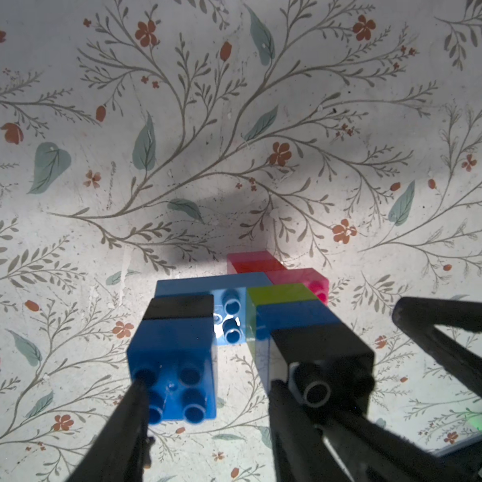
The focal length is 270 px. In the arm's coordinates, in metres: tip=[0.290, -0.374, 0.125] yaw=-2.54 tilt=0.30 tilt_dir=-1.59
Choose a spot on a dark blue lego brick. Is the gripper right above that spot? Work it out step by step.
Dark blue lego brick: at (229, 286)
Spot straight below the gripper: (214, 382)
Offset right in the image ≈ 0.015 m
Offset up in the image ≈ 0.016 m
Image right, in the arm's axes = (cos(yaw), sin(yaw)) = (cos(-2.54), sin(-2.54)) = (-0.824, -0.566)
Image up, in the arm's axes = (-sin(yaw), cos(yaw)) = (0.566, -0.824)
Move = offset right × image right + offset up × image up = 0.015 × (-0.824, -0.566) + 0.016 × (0.566, -0.824) = (-0.003, -0.022) m
Target = tip + move = (0.290, -0.374) + (-0.003, -0.022) = (0.287, -0.396) m
Distance to move = √((-0.003)² + (-0.022)²) = 0.022 m
Lined up (within 0.02 m)? 0.022 ≥ 0.02, so no
